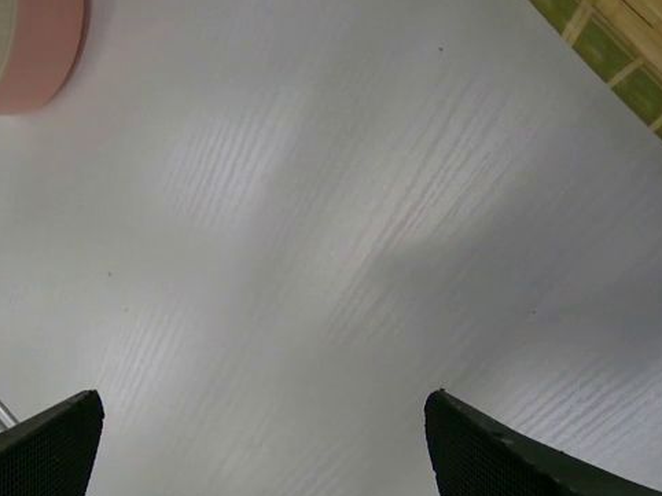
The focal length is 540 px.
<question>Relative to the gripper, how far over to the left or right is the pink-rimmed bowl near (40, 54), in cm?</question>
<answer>left: 10.0cm</answer>
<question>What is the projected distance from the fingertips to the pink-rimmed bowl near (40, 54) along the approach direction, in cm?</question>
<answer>approx. 16.9cm</answer>
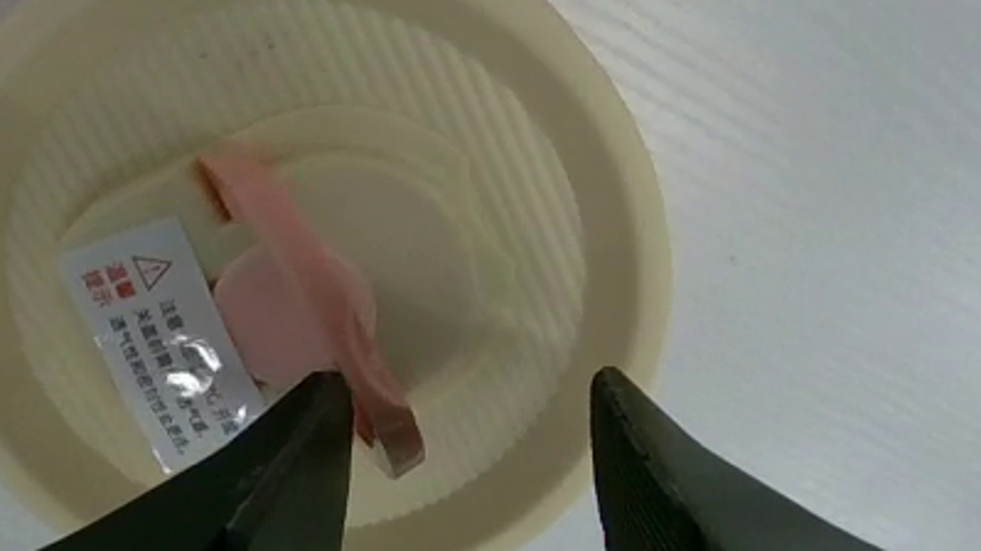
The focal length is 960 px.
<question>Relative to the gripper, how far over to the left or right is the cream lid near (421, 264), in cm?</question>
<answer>left: 0.8cm</answer>
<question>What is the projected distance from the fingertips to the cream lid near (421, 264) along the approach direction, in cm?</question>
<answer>approx. 3.5cm</answer>
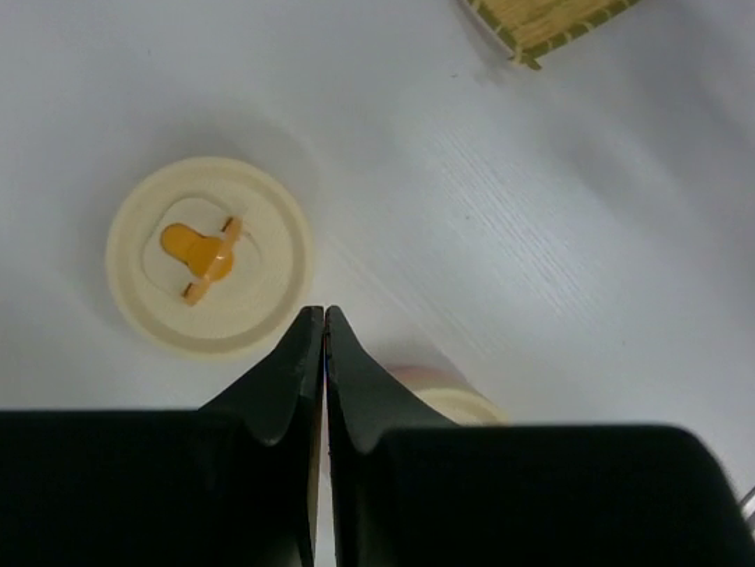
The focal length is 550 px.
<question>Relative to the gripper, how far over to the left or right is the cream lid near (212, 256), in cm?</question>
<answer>left: 6.0cm</answer>
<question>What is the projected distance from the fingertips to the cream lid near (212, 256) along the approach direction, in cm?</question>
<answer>approx. 11.1cm</answer>
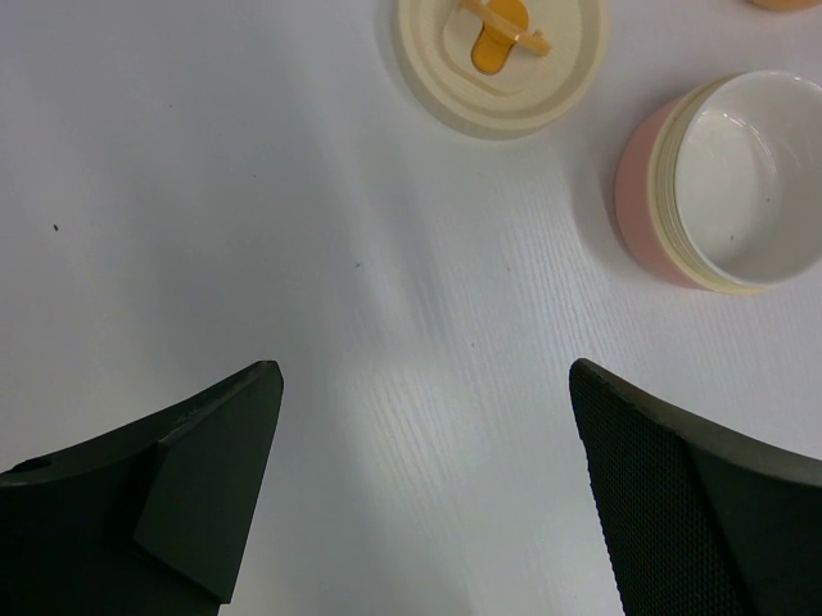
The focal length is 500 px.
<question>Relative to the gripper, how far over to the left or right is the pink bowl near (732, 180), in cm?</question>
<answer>right: 18.2cm</answer>
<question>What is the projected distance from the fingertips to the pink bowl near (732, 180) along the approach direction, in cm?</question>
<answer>approx. 16.6cm</answer>
